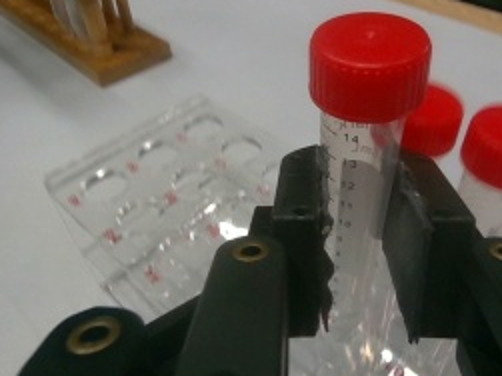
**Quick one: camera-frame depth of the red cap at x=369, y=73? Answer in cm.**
Looks like 5.8cm.

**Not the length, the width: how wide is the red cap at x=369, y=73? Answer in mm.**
17mm or so.

